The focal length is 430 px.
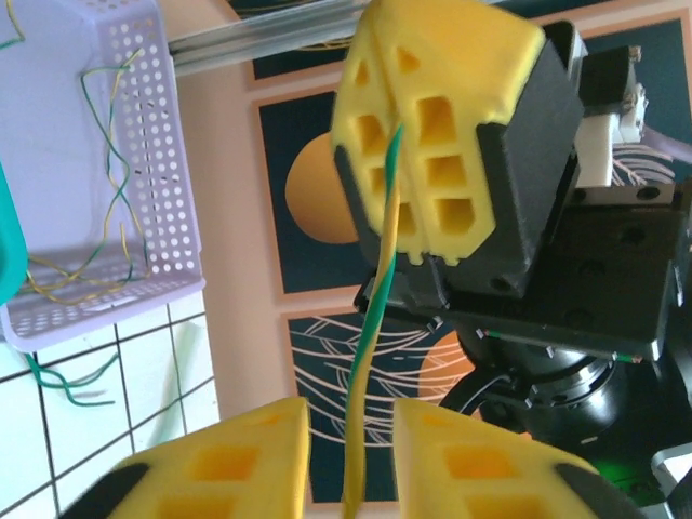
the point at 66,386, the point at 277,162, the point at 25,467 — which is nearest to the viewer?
the point at 25,467

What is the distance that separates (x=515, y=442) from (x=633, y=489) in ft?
0.521

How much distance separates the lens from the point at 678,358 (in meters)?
0.162

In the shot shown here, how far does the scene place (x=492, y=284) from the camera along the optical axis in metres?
0.117

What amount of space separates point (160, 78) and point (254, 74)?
0.235 m

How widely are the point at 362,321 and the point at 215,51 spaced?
0.491 m

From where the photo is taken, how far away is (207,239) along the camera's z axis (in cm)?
70.7

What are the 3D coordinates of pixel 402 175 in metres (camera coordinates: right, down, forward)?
(0.015, -0.023, 0.112)

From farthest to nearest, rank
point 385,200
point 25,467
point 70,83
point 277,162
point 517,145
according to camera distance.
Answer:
point 277,162 > point 70,83 > point 25,467 > point 385,200 > point 517,145

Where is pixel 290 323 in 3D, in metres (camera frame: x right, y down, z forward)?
(-0.088, 0.101, 0.700)

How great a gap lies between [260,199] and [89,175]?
28.0 cm

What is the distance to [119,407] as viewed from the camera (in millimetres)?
460

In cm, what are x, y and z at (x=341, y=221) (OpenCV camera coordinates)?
(-0.4, -6.4, 67.7)

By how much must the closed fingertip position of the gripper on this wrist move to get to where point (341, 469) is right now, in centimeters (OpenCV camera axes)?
(-0.6, 30.5, 60.2)

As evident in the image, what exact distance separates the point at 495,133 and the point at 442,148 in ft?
0.043

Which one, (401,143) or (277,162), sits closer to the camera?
(401,143)

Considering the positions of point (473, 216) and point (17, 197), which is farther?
point (17, 197)

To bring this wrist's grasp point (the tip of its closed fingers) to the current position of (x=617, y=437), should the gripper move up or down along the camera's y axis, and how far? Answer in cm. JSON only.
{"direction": "down", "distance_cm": 4.4}

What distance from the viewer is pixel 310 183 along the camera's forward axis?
0.685 metres

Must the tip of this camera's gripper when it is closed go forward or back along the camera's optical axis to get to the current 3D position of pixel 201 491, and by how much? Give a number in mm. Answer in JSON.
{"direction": "back", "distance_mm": 35}

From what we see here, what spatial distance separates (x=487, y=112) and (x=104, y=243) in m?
0.473

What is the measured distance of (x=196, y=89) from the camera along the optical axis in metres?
0.704

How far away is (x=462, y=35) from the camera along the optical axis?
0.093 m

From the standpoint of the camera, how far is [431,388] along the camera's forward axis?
65.8 cm

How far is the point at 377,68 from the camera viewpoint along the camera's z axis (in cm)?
10.0

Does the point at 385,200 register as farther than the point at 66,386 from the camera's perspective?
No

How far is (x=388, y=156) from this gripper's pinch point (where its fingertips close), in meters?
0.063
